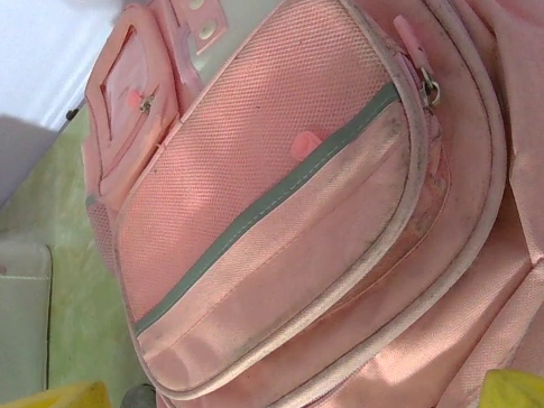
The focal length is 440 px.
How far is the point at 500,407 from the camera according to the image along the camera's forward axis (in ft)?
0.266

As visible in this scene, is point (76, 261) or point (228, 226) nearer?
point (228, 226)

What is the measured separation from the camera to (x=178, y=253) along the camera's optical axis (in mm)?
251

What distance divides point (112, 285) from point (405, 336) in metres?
0.360

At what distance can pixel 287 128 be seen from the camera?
0.207m

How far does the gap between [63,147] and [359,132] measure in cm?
51.9

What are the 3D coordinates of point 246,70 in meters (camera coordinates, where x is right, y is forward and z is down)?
(-0.013, 0.231, -0.070)

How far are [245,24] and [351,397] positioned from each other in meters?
0.204

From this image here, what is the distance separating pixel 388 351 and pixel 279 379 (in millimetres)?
51

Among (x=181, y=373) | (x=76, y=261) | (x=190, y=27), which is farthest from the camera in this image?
(x=76, y=261)

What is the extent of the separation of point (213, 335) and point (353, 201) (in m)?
0.100

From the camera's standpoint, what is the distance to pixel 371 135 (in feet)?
0.551

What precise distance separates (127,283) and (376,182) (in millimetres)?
192

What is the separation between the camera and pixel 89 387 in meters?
0.086

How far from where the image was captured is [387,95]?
0.167 metres

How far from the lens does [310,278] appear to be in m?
0.182

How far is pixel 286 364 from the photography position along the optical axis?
0.621 ft

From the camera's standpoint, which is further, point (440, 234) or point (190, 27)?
point (190, 27)

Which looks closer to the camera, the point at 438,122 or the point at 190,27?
the point at 438,122

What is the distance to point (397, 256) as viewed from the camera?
16.6 cm

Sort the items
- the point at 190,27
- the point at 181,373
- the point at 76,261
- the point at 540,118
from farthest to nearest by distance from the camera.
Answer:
the point at 76,261 → the point at 190,27 → the point at 181,373 → the point at 540,118

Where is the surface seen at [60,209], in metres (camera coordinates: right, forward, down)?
(-0.270, 0.563, 0.007)

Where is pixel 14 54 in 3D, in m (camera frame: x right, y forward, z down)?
(-0.284, 0.494, -0.165)
